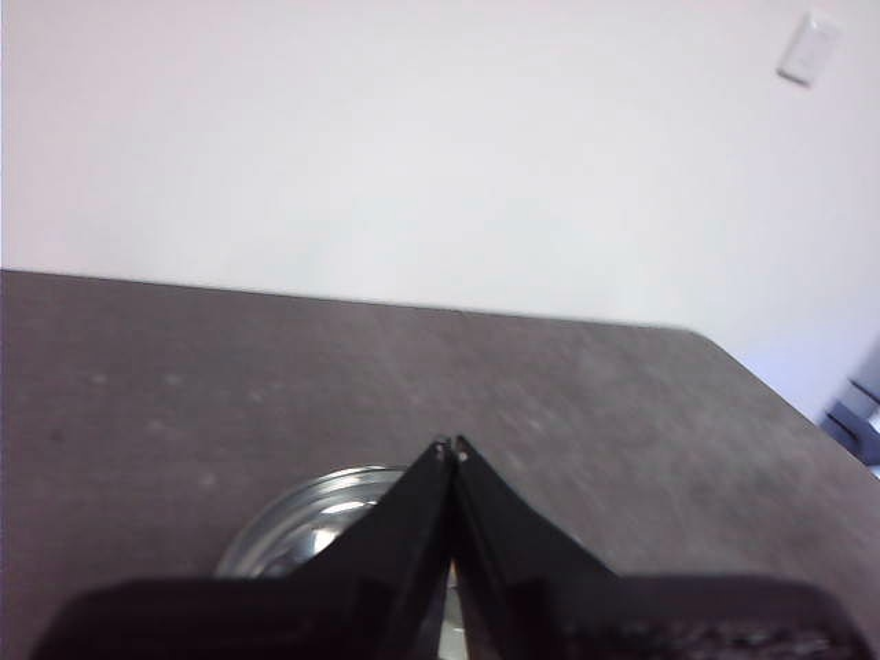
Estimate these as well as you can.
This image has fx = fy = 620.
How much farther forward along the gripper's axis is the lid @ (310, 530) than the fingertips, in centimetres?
Approx. 18.9 centimetres.
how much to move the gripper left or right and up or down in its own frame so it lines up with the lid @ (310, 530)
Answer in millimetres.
Move 82 millimetres to the left and 167 millimetres down.
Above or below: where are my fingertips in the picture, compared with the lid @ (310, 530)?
The fingertips appear above the lid @ (310, 530) in the picture.
